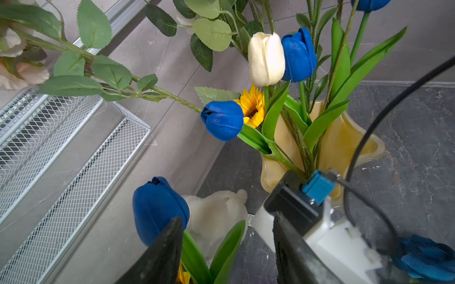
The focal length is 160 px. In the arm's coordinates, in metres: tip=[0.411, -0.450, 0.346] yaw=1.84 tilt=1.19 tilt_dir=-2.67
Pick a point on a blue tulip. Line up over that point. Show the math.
Blue tulip: at (160, 208)
Where the gripper would land: (302, 257)
Error right in the picture ≈ -0.042 m
Error up in the picture ≈ 0.010 m
Picture right, in the arm's axes = (cos(yaw), sin(yaw)) = (cos(1.84), sin(1.84)) = (-0.266, 0.964)
Picture up, in the arm's axes = (-sin(yaw), cos(yaw)) = (-0.964, -0.266)
Move = error right × picture right + error up × picture up = -0.042 × (-0.266, 0.964) + 0.010 × (-0.964, -0.266) = (0.002, -0.043) m
Goal = tip + move = (0.411, -0.450) + (0.002, -0.043) = (0.413, -0.493) m
Distance to move = √(0.002² + (-0.043)²) = 0.043 m
Lined up before moving (within 0.02 m)? 0.043 ≥ 0.02, so no
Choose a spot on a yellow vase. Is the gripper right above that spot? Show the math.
Yellow vase: at (345, 142)
Where the gripper would land: (302, 257)
Error right in the picture ≈ 0.104 m
Error up in the picture ≈ 0.095 m
Picture right, in the arm's axes = (cos(yaw), sin(yaw)) = (cos(1.84), sin(1.84)) = (-0.266, 0.964)
Picture up, in the arm's axes = (-sin(yaw), cos(yaw)) = (-0.964, -0.266)
Move = error right × picture right + error up × picture up = 0.104 × (-0.266, 0.964) + 0.095 × (-0.964, -0.266) = (-0.119, 0.075) m
Goal = tip + move = (0.411, -0.450) + (-0.119, 0.075) = (0.292, -0.375) m
Distance to move = √((-0.119)² + 0.075²) = 0.141 m
Lined up (within 0.02 m)? 0.141 ≥ 0.02, so no
